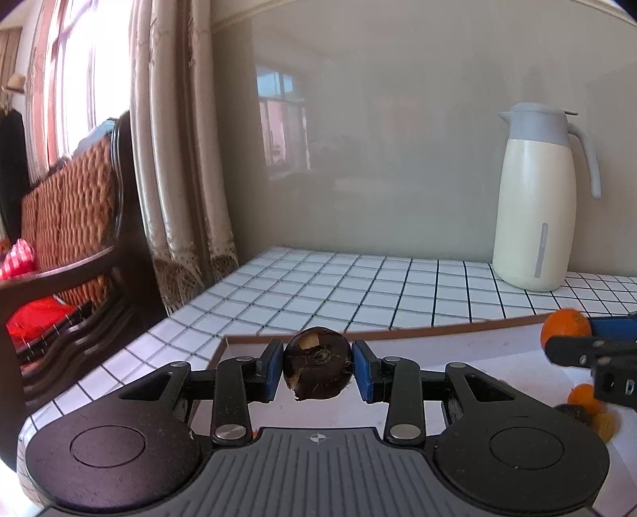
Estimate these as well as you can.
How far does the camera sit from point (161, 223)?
552 millimetres
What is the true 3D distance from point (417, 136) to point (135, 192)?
628 millimetres
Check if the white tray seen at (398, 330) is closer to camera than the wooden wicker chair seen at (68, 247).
yes
